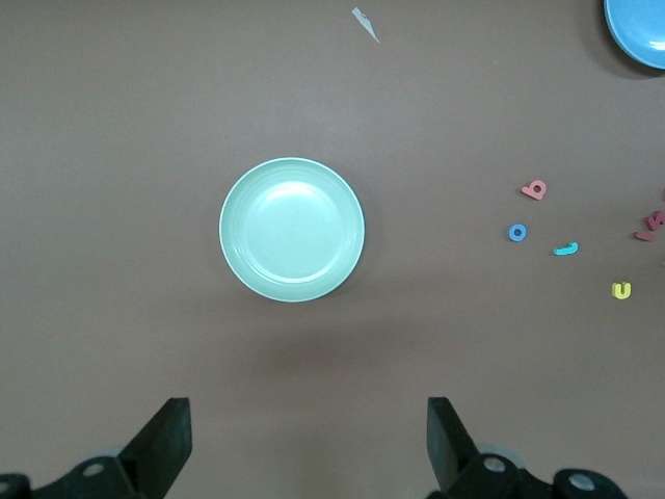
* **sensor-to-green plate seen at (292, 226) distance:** 57 cm
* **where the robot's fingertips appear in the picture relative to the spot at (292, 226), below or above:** below
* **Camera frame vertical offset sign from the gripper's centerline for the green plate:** up
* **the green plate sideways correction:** 5 cm left
